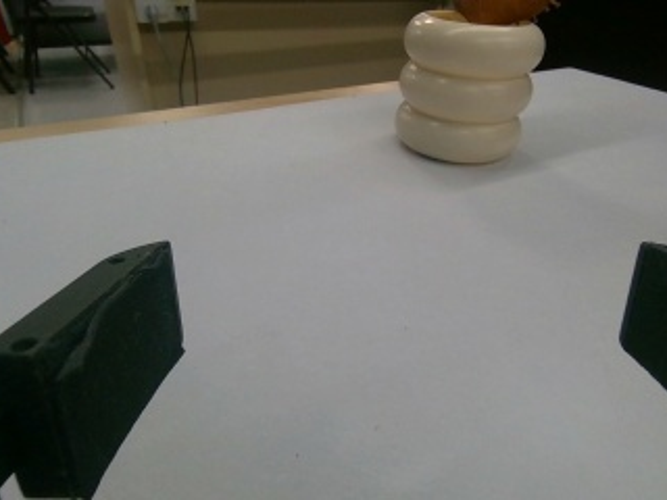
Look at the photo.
Could you check if point (526, 80) is closer to the camera than 20 inches?
Yes.

Okay, point (613, 394) versus point (19, 32): which one's closer to the camera?
point (613, 394)

how far away is point (355, 101) from point (217, 82)
Measure in inches.
47.6

